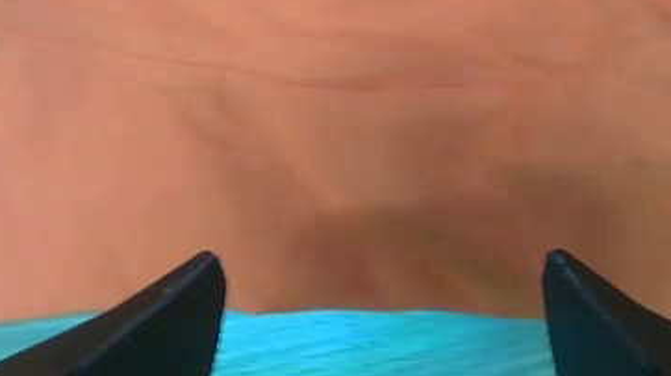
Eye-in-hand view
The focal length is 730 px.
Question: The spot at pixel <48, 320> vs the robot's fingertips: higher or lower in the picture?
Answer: The spot at pixel <48, 320> is lower in the picture.

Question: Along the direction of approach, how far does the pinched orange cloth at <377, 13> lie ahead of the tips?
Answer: Around 64 millimeters forward.

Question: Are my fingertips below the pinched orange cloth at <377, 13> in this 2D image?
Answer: Yes.

